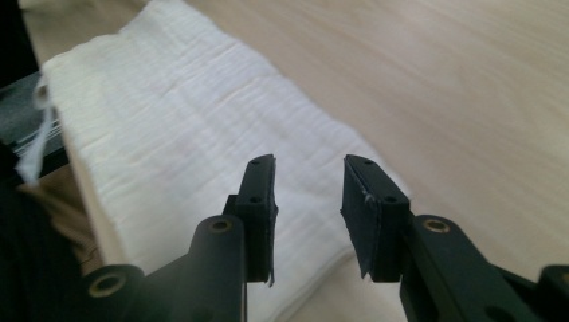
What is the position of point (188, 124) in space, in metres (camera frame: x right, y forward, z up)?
(-0.067, 0.203, 0.025)

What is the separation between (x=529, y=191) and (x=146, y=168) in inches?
8.62

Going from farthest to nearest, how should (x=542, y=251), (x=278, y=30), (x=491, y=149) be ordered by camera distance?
(x=278, y=30), (x=491, y=149), (x=542, y=251)

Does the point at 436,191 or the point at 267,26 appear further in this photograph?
the point at 267,26

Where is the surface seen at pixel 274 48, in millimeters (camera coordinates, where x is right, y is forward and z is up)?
(-8, 233, 89)

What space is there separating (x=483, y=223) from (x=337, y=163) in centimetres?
7.9

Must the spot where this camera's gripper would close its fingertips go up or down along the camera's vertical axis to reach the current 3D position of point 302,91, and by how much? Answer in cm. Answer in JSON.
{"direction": "up", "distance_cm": 5.4}

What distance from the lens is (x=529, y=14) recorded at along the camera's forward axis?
0.701 feet

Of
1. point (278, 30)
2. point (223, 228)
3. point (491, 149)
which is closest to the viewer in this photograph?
point (223, 228)

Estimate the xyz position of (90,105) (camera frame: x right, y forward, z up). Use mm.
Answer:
(-155, 232, 44)

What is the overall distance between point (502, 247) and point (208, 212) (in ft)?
0.490

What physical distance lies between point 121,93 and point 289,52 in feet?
0.453

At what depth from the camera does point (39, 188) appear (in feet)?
0.985

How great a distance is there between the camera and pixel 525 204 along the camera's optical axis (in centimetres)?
14.5

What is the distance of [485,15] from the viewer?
0.720ft

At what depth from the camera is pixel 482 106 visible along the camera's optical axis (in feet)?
0.585

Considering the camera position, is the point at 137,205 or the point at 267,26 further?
the point at 267,26

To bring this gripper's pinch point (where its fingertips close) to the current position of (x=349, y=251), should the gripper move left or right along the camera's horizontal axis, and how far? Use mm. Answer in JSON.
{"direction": "right", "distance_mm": 24}

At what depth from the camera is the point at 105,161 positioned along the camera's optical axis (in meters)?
0.198

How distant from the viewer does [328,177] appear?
16.7 centimetres

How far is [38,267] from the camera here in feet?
0.749

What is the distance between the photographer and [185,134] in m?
0.199

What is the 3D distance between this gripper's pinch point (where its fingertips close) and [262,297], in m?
0.068

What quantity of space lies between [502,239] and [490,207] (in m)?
0.016

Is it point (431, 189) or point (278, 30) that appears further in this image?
point (278, 30)

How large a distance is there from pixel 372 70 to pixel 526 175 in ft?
0.363

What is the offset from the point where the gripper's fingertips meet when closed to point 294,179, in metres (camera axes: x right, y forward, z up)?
(-0.003, 0.057, -0.004)
